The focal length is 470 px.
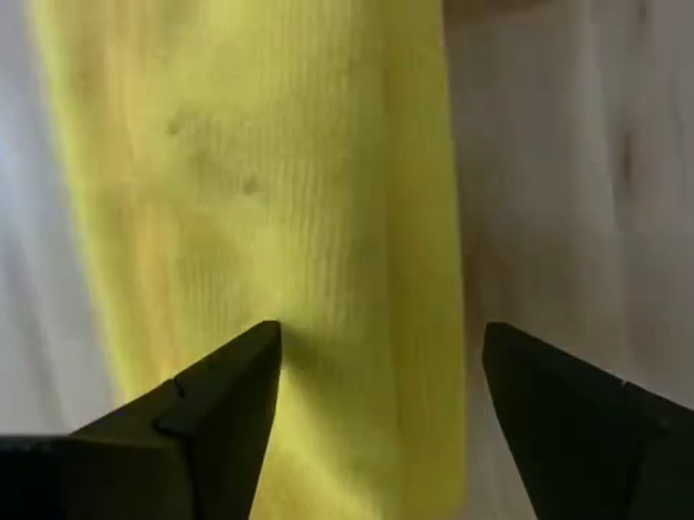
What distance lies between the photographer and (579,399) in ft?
0.228

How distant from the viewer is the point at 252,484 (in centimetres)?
8.1

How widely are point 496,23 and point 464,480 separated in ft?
0.405

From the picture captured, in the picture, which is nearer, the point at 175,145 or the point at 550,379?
the point at 550,379

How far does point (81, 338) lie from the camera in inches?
5.79

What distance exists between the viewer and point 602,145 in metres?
0.115

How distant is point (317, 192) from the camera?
4.19 inches

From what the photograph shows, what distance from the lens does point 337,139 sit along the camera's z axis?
10.3 centimetres

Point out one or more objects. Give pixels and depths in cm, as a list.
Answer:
- towel (288, 217): 11.1 cm

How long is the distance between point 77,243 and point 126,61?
0.056 m

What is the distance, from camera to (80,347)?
0.148m

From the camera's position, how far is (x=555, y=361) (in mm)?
82

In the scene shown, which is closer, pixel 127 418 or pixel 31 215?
pixel 127 418

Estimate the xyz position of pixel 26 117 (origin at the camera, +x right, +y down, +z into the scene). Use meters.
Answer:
(-0.095, -0.042, 0.139)

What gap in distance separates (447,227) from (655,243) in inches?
2.14

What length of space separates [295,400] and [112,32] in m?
0.110

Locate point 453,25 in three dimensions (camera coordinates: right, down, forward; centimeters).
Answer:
(2.7, -5.9, 11.7)

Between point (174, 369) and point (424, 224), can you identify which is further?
point (174, 369)
